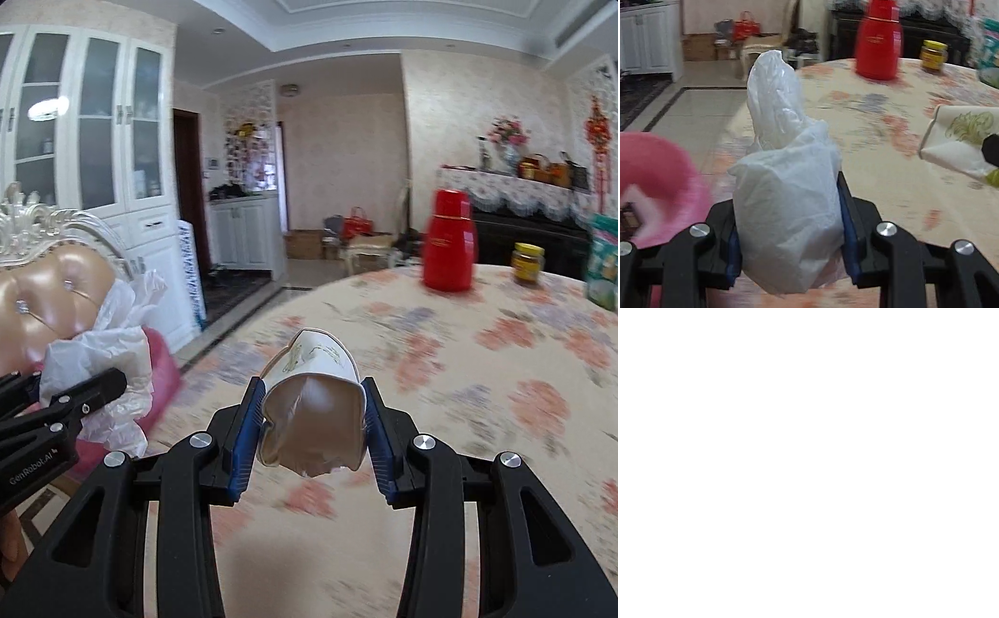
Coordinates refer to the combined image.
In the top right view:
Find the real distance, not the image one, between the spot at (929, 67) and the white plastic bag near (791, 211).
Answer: It's about 92.1 centimetres.
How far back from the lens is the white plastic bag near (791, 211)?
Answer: Around 8.6 centimetres.
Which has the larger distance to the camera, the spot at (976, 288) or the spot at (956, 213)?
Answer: The farther one is the spot at (956, 213).
